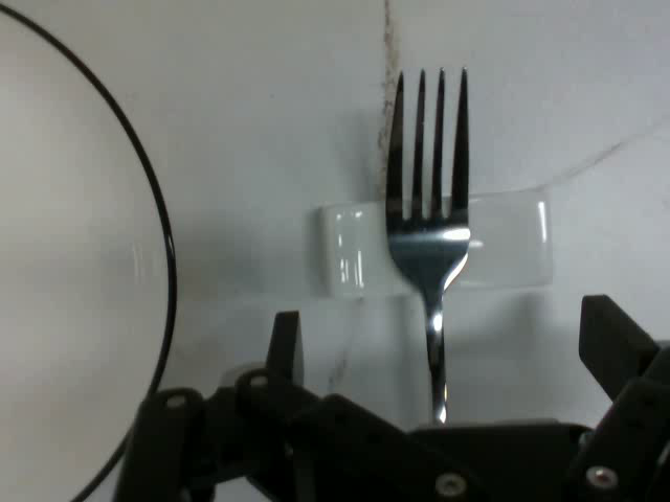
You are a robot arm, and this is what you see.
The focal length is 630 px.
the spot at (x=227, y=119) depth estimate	23.8 cm.
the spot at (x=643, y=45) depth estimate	23.2 cm.
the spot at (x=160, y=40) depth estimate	24.0 cm.
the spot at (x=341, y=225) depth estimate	22.3 cm.
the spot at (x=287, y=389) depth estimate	13.1 cm.
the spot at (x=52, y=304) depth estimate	24.1 cm.
